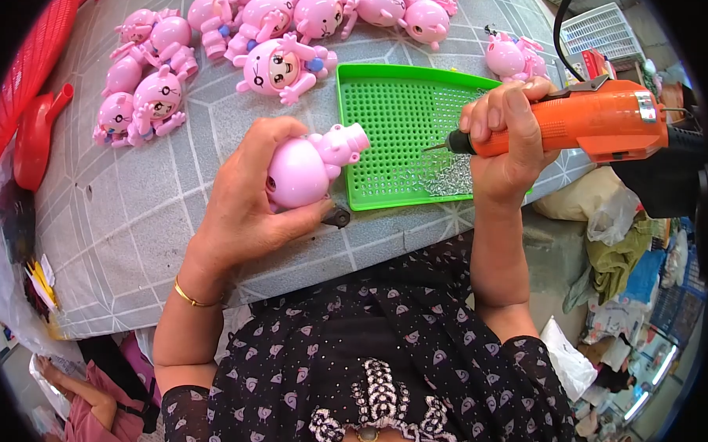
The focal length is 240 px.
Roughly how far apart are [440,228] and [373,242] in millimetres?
85

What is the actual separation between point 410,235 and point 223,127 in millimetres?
240

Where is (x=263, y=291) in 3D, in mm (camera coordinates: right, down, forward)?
(-102, 80, 252)

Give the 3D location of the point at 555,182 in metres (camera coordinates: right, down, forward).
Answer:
(0.342, -0.067, 0.301)

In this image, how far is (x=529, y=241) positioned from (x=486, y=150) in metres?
0.449

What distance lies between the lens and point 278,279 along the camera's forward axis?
0.831 feet

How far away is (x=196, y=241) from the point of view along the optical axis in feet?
0.568

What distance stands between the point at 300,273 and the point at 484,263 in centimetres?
21.3

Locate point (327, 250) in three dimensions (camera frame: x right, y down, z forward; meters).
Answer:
(-0.028, 0.032, 0.256)

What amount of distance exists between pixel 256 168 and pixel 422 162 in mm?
175

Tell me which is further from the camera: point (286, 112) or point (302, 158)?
point (286, 112)

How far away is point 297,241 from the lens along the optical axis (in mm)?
251

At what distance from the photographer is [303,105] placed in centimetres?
23.1

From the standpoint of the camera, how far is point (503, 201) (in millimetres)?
171

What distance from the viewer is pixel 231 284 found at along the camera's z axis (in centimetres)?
24.4

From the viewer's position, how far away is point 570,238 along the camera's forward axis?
1.184ft

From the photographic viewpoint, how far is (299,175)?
0.179 metres

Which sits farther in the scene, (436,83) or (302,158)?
(436,83)

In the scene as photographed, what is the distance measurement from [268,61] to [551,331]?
1765 mm

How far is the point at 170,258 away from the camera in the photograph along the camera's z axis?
0.228 metres
